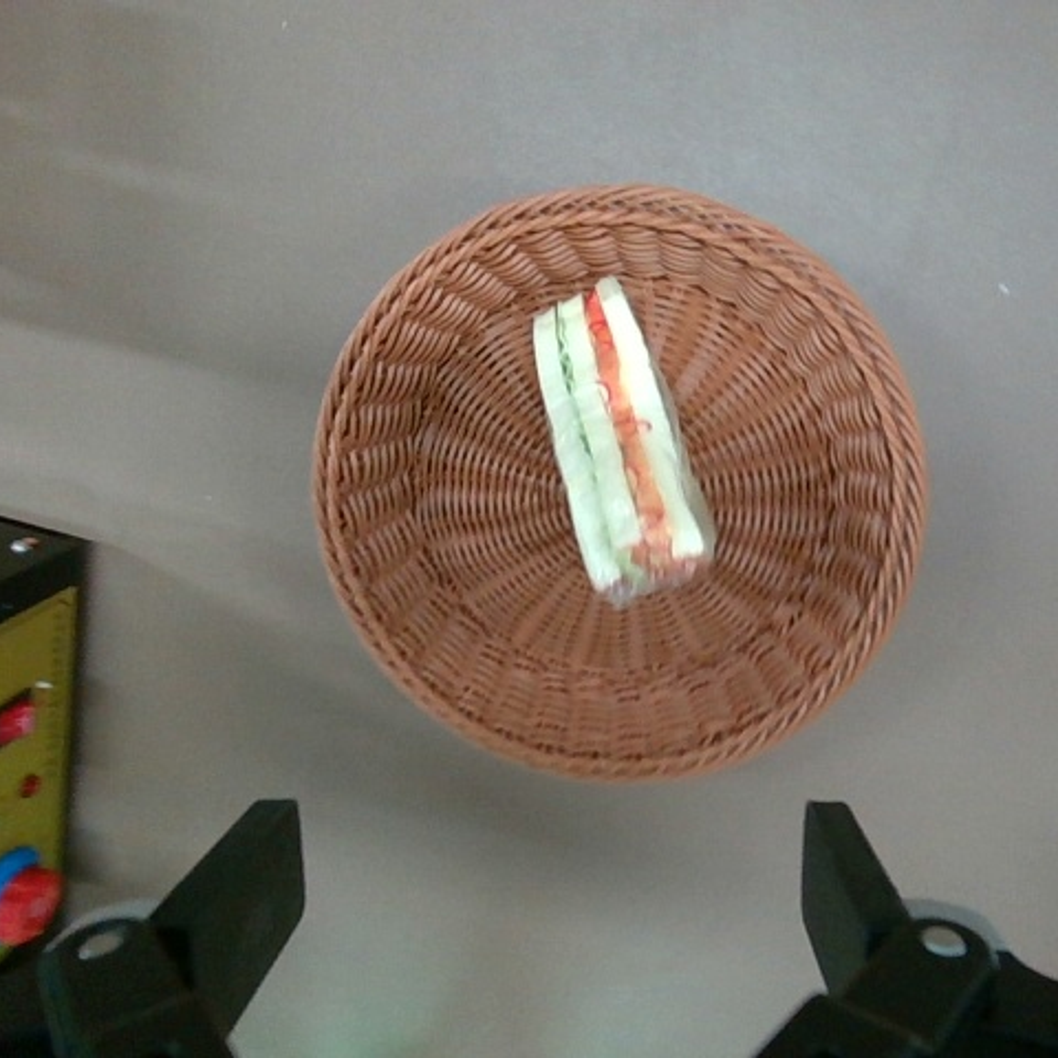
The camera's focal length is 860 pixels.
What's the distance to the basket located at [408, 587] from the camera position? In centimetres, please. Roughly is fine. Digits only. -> 46
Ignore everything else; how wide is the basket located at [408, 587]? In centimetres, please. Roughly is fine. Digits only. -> 29
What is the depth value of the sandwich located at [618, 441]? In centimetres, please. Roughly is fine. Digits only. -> 36
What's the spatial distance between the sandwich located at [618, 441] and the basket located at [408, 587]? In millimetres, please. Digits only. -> 165
